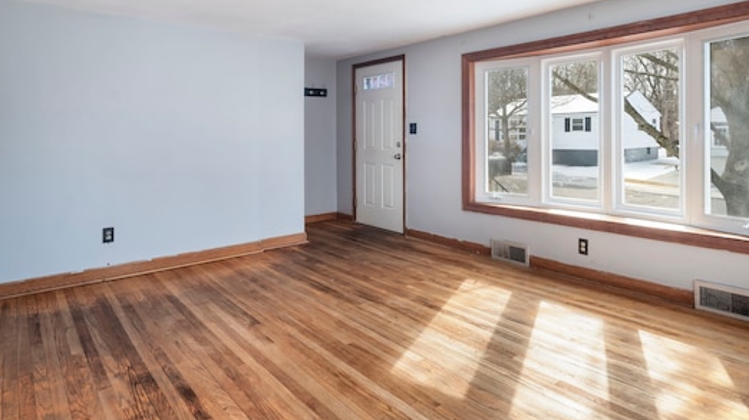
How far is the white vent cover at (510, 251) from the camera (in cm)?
442.2
